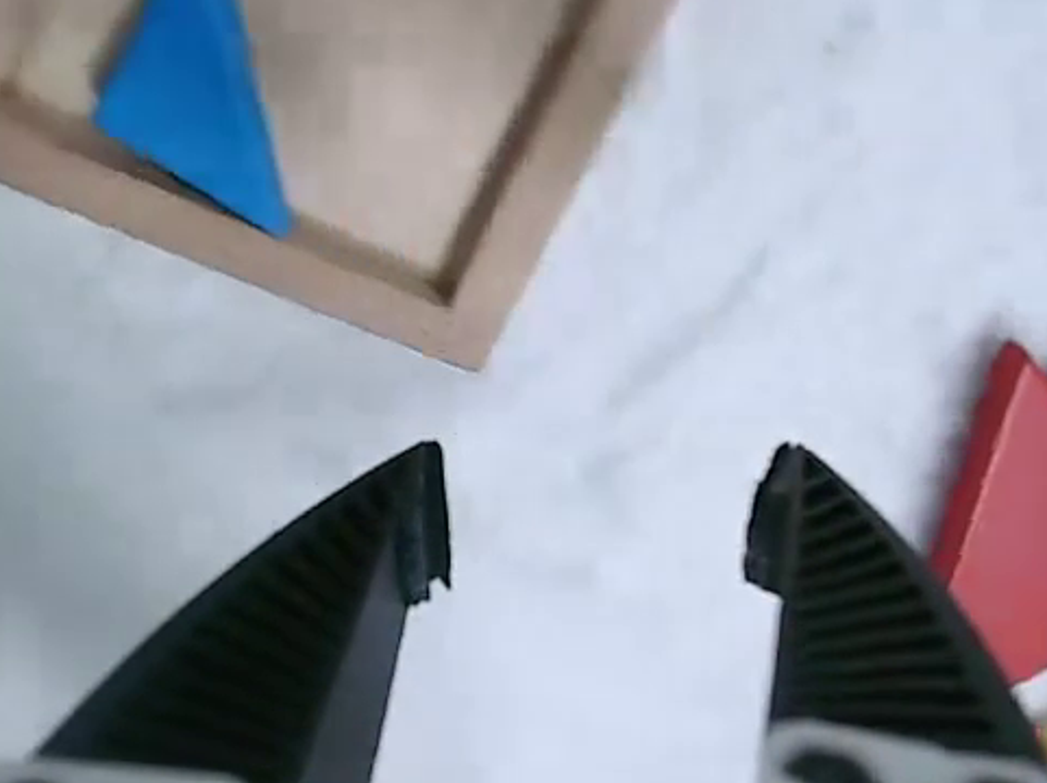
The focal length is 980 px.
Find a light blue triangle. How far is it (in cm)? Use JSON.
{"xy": [194, 88], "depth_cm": 14.9}
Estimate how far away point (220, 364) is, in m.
0.18
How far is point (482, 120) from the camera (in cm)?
15.7
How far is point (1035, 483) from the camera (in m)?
0.18
